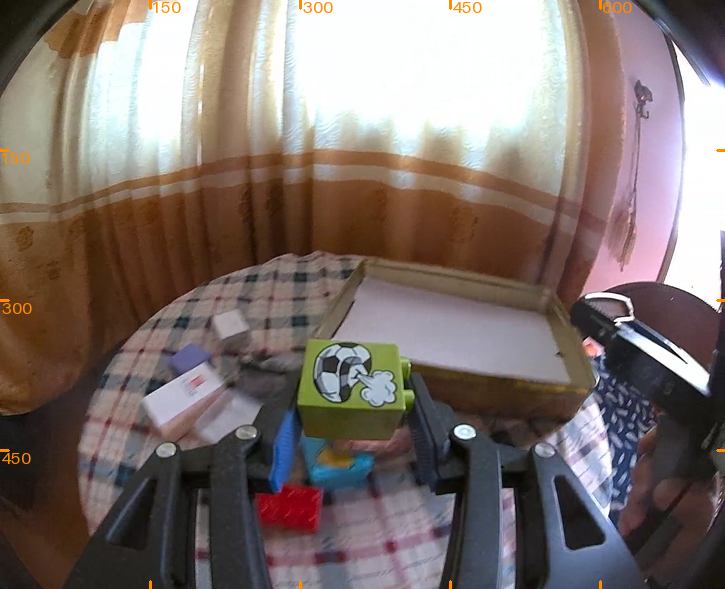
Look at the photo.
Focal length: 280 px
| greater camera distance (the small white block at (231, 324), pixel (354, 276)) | Pixel (354, 276). |
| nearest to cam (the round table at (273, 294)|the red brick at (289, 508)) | The red brick. |
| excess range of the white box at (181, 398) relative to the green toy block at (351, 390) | 10.6 centimetres. |
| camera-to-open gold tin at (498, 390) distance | 20.9 centimetres. |
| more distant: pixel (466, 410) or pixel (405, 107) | Pixel (405, 107). |
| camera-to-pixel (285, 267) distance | 44.9 centimetres. |
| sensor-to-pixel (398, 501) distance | 16.7 centimetres. |
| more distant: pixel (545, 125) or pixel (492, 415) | Pixel (545, 125). |
